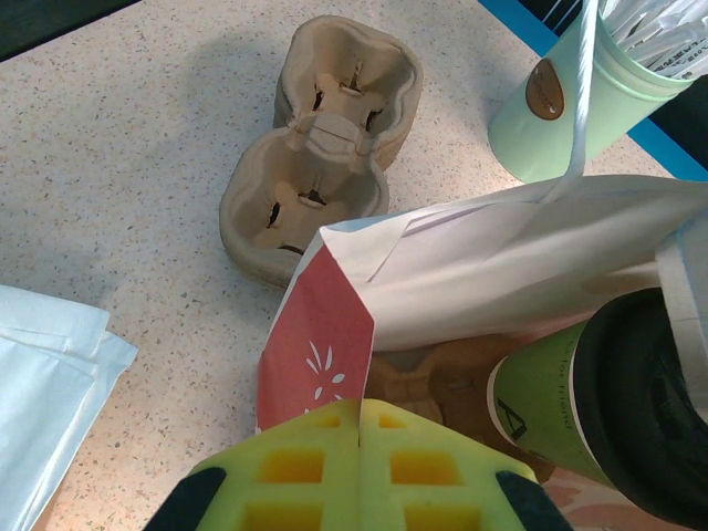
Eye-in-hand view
How far off is the brown pulp cup carrier at (x=350, y=82) from the hand's fingertips, in mm? -> 327 mm
Say whether the arm needs to shift left or right to align with the black lid. -> right
up/down in my cam frame to face the black lid -> down
How far must the end effector move forward until its tips are level with the black lid, in mm? -> 41 mm
